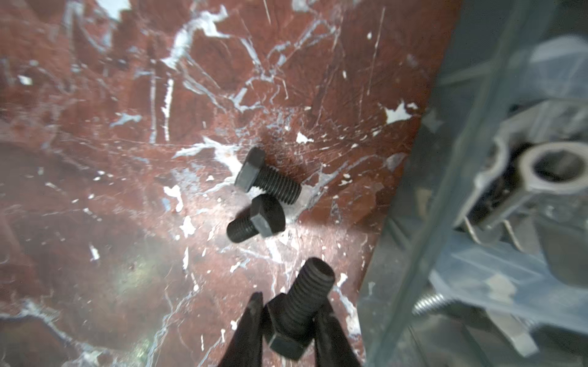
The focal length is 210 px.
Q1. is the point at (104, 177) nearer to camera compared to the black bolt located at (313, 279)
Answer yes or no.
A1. No.

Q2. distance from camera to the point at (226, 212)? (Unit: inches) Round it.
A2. About 5 inches.

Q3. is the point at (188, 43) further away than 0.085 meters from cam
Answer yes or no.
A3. Yes.

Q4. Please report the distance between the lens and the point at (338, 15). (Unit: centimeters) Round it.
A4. About 10 centimeters.

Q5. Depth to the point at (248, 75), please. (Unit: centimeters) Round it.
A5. About 11 centimeters.

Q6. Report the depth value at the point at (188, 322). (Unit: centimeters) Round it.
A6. About 17 centimeters.

